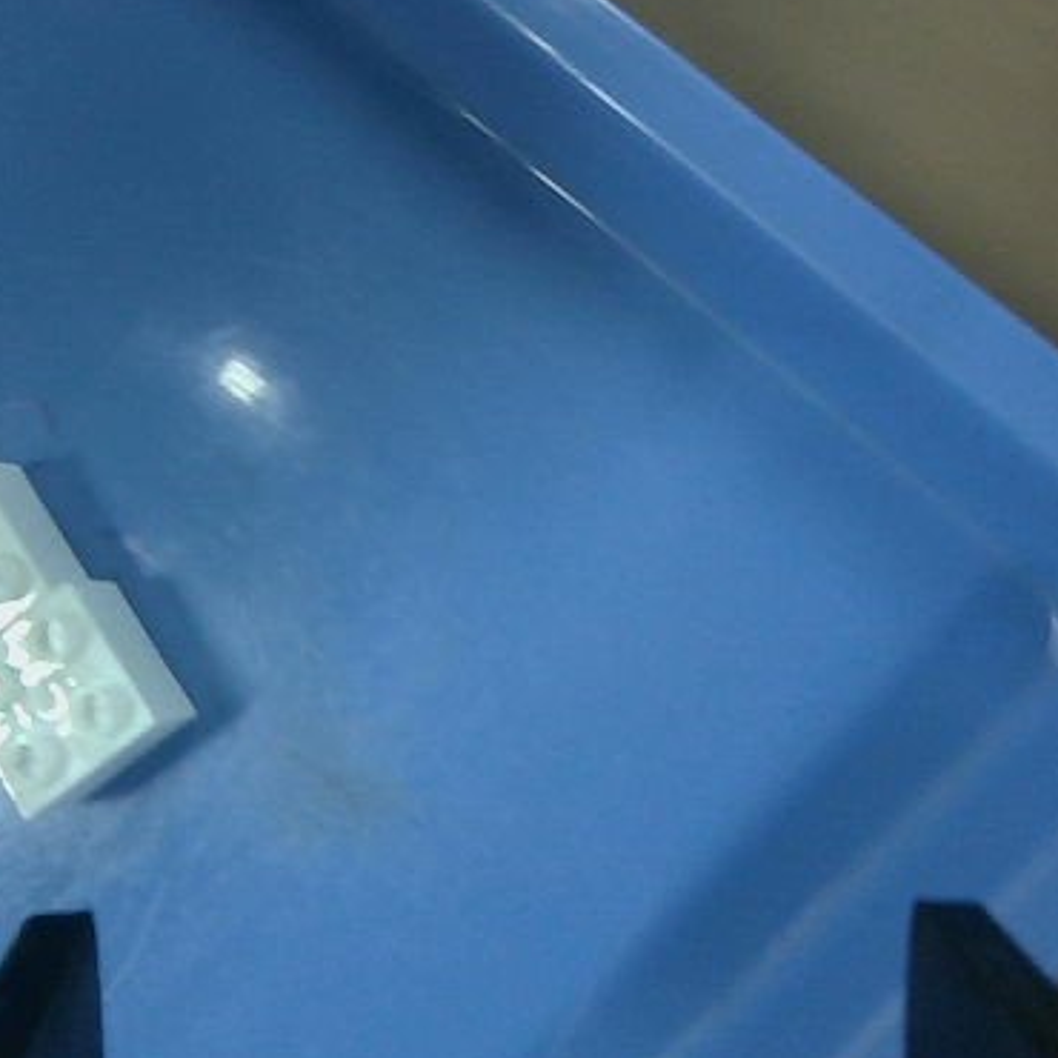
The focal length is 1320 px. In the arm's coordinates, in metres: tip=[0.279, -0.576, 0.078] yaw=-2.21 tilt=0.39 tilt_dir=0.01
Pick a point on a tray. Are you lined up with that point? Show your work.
Tray: pixel (656, 593)
Spot straight below the gripper: (576, 881)
Offset right in the image ≈ 0.017 m
Offset up in the image ≈ 0.049 m
Image right, in the arm's axes = (cos(yaw), sin(yaw)) = (cos(-2.21), sin(-2.21)) = (-0.597, -0.803)
Image up, in the arm's axes = (-sin(yaw), cos(yaw)) = (0.803, -0.597)
Move = offset right × image right + offset up × image up = 0.017 × (-0.597, -0.803) + 0.049 × (0.803, -0.597) = (0.029, -0.043) m
Target = tip + move = (0.279, -0.576) + (0.029, -0.043) = (0.308, -0.619) m
Length of the move = √(0.029² + (-0.043)²) = 0.052 m
Lined up (within 0.02 m)? 0.052 ≥ 0.02, so no
